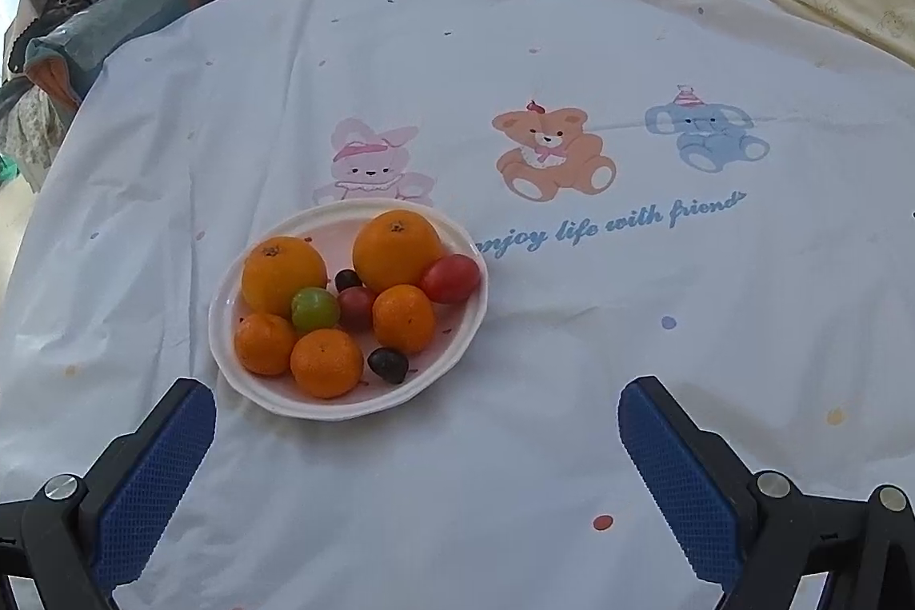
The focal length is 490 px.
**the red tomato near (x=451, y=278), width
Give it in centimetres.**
3.7 cm

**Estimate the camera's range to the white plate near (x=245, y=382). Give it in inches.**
11.4 in

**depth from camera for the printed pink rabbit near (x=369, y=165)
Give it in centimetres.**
46.1 cm

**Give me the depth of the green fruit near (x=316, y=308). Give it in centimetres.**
30.9 cm

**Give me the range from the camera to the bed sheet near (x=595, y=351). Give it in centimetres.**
28.5 cm

